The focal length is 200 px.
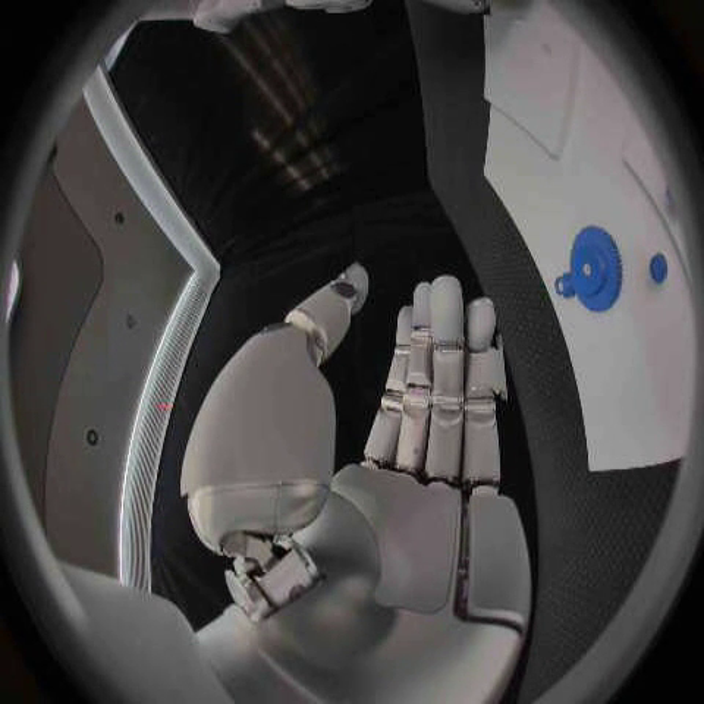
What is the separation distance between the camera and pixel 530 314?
0.770ft

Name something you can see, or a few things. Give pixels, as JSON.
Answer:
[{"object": "gear", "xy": [594, 264]}]

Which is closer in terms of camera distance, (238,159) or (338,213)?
(238,159)

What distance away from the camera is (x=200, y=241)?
1213mm

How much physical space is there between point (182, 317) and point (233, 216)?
2.300ft

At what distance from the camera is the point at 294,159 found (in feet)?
3.041

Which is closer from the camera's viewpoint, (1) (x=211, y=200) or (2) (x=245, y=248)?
(1) (x=211, y=200)

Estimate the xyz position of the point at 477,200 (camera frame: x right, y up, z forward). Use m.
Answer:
(0.228, 0.230, 0.294)

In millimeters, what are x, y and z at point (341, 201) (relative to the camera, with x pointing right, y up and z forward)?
(-96, 808, 1190)

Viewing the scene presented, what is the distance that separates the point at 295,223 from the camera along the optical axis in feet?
4.263

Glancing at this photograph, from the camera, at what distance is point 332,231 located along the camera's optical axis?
120.2 cm

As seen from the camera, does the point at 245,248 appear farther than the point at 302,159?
Yes

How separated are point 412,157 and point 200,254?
1610 millimetres

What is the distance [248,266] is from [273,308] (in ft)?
1.842

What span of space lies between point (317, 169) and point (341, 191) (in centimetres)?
19.3

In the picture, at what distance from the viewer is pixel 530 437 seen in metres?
0.260

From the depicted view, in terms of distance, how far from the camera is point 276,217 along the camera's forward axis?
1.237 m

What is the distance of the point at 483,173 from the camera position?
271 millimetres
